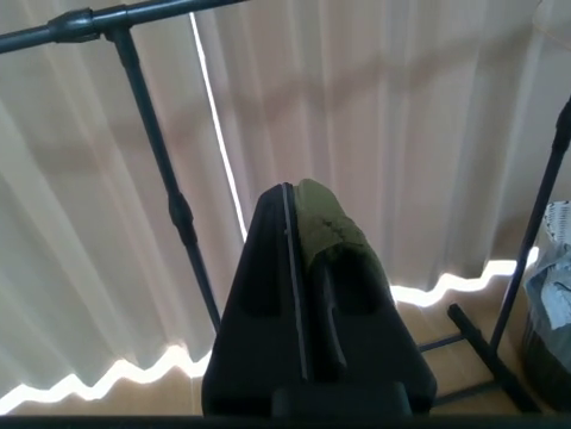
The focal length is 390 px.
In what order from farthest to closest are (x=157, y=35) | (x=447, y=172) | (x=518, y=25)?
(x=447, y=172) → (x=518, y=25) → (x=157, y=35)

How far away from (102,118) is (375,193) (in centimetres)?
67.5

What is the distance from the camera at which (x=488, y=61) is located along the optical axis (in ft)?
3.035

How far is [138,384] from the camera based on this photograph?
4.006ft

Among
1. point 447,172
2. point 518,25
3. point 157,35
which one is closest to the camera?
point 157,35

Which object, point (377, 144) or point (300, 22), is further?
point (377, 144)

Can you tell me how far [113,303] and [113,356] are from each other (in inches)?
11.77

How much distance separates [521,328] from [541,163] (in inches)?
19.38

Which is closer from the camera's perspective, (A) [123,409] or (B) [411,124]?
(B) [411,124]

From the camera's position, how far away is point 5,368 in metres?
1.110

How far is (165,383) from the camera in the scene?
121.4 cm

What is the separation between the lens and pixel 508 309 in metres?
1.020

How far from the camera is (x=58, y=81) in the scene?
70.9 cm

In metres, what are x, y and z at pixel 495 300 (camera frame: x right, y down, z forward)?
(0.699, 0.288, 1.323)

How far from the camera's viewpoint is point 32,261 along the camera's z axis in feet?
3.039

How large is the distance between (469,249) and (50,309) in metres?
1.292

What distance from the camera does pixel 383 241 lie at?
115.9 cm

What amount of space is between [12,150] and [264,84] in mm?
535

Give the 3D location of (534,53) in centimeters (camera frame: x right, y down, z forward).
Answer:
(58.8, -38.3, 93.8)

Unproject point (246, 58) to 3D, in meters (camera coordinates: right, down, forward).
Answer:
(-0.082, -0.320, 0.786)

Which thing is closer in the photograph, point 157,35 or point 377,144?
point 157,35

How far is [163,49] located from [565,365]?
1.158 meters

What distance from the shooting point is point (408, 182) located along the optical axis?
3.566 ft
